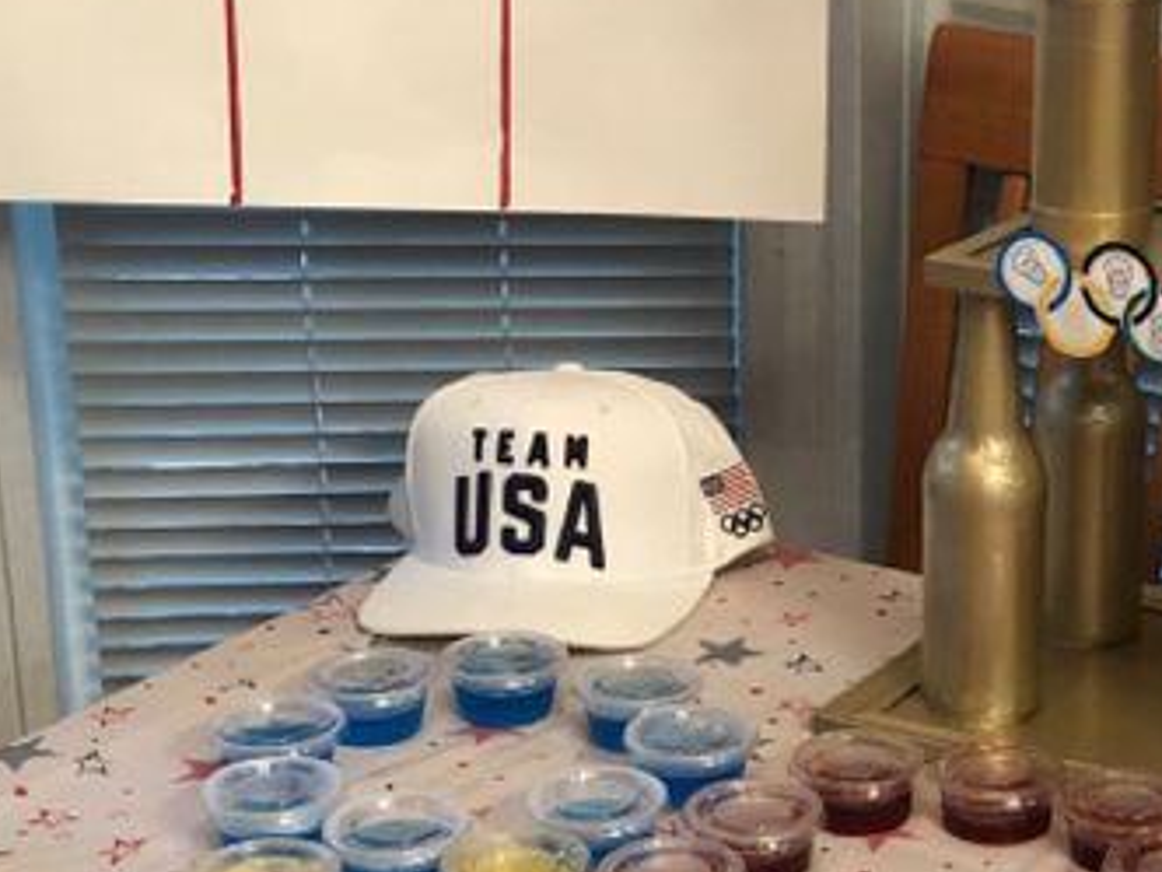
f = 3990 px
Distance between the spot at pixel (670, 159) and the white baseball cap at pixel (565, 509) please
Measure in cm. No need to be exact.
Roughly 36 cm.
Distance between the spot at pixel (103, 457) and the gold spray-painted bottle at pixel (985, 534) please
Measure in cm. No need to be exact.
Roughly 88 cm.
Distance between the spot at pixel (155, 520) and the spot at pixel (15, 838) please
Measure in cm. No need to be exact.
Roughly 77 cm.
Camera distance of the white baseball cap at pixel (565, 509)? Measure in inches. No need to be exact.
Roughly 85 in from the viewpoint.
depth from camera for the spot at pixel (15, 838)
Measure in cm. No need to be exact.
Looks like 193 cm.
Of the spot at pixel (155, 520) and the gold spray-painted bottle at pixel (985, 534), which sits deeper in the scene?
The more distant is the spot at pixel (155, 520).
